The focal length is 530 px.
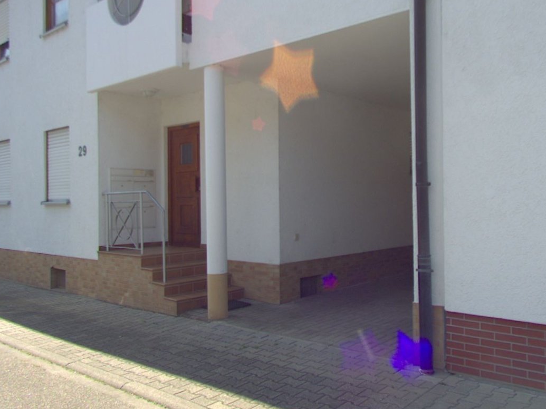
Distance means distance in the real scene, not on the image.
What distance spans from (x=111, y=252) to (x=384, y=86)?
16.2 ft

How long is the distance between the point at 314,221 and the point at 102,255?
10.8 feet

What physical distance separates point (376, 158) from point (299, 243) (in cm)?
253

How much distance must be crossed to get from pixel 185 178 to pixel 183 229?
0.83 metres

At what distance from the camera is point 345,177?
8.51 metres

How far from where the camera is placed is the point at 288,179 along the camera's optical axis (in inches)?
294

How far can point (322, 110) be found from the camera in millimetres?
8084

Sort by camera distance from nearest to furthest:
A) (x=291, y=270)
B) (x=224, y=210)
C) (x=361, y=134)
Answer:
1. (x=224, y=210)
2. (x=291, y=270)
3. (x=361, y=134)

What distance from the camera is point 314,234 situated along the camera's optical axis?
7850 millimetres

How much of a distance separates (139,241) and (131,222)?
3.29 feet

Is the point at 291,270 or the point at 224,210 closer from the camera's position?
the point at 224,210

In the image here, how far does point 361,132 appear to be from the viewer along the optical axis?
29.1 ft

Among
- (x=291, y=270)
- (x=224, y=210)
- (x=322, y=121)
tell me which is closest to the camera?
(x=224, y=210)

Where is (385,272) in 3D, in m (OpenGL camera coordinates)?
(2.03, -1.19, -9.45)

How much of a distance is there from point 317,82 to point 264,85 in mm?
789

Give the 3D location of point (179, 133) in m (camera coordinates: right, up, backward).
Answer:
(-1.59, 1.19, -9.05)

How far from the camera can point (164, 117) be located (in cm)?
909

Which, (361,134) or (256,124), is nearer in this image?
(256,124)

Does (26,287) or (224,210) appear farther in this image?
(26,287)

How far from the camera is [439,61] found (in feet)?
14.4

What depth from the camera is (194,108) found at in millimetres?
8579

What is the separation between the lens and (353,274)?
8.66m

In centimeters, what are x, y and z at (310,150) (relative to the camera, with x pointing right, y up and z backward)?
(57, 79, -783)
